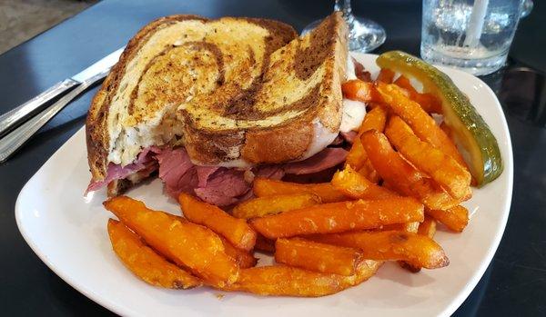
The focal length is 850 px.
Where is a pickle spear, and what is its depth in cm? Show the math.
Location: (454, 114)
Opposite edges: (399, 51), (500, 173)
Size in pixels = sqrt((500 - 399)**2 + (173 - 51)**2) = 158 px
Real size ~ 8.4 cm
Depth = focal length * real size / size in pixels = 850 * 8.4 / 158 = 45.2 cm
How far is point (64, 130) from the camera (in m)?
0.573
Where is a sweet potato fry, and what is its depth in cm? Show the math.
Location: (339, 217)
Opposite edges: (254, 228), (421, 208)
Size in pixels = sqrt((421 - 254)**2 + (228 - 208)**2) = 168 px
Real size ~ 8.0 cm
Depth = focal length * real size / size in pixels = 850 * 8.0 / 168 = 40.5 cm
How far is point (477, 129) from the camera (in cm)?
44.8
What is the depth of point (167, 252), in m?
0.408
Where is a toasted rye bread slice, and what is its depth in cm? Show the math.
Location: (173, 81)
Opposite edges: (87, 141), (275, 21)
Size in pixels = sqrt((275 - 87)**2 + (141 - 21)**2) = 223 px
Real size ~ 13.4 cm
Depth = focal length * real size / size in pixels = 850 * 13.4 / 223 = 51.1 cm
